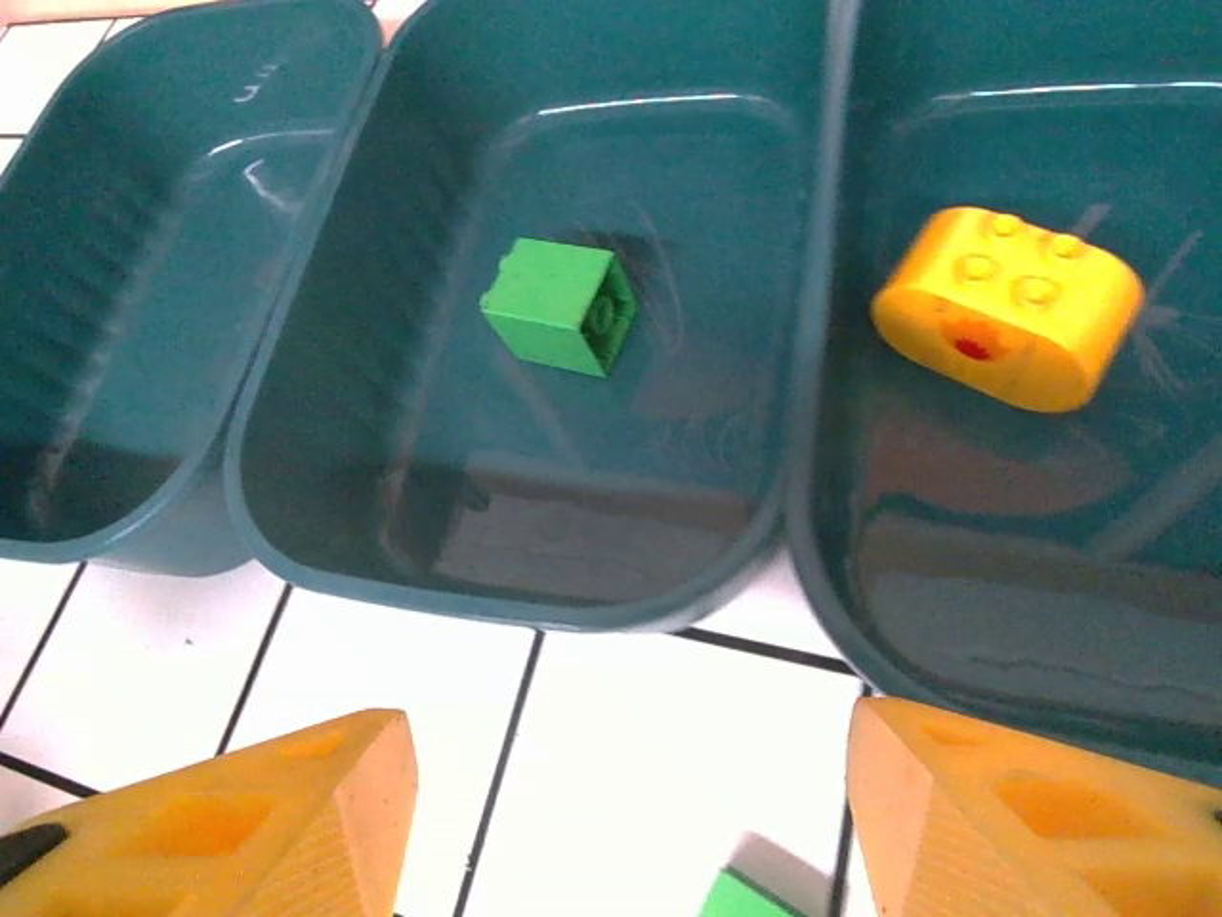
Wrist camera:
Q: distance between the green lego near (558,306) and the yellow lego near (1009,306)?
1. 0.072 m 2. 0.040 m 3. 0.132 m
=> 3
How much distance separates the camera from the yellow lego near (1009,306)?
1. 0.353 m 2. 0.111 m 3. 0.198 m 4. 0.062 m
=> 3
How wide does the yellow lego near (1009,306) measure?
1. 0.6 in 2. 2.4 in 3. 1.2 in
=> 2
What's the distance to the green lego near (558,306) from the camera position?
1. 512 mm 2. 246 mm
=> 2
